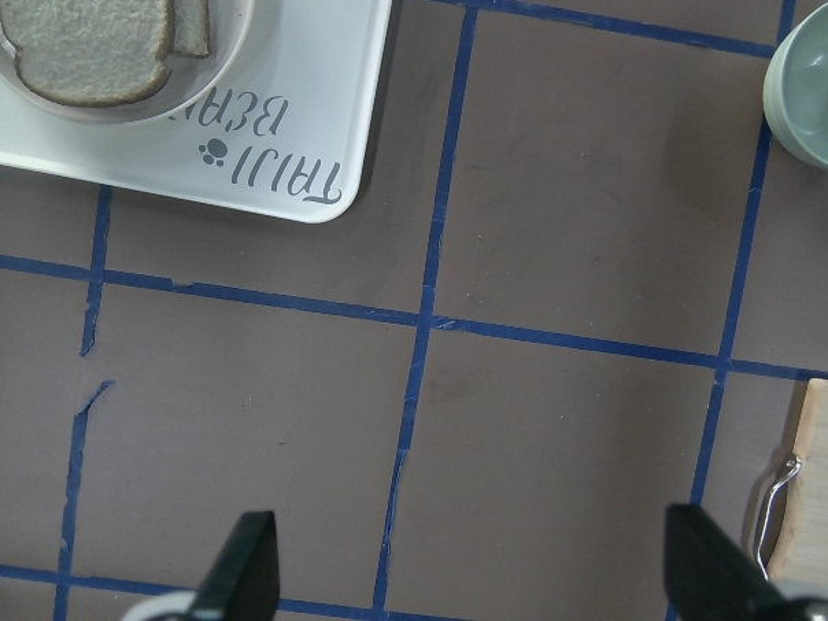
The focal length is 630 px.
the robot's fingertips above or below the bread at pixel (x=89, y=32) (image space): below
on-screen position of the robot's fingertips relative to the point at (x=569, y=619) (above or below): above
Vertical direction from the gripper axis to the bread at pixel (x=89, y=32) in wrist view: up
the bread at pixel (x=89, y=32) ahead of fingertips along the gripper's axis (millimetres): 282
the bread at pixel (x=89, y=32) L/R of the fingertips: left
